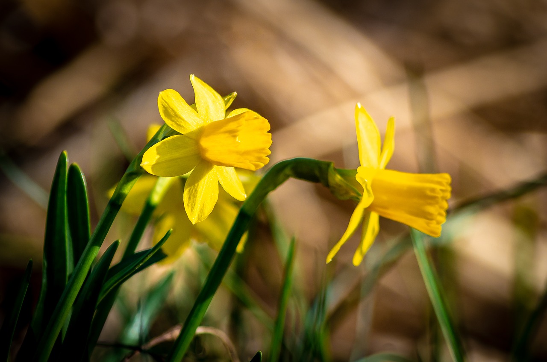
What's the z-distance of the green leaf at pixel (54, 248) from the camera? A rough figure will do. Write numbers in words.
seven inches
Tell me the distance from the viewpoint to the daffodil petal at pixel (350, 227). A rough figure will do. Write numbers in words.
six inches
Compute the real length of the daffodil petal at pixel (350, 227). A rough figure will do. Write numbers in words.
one inch
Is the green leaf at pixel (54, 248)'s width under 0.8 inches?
yes
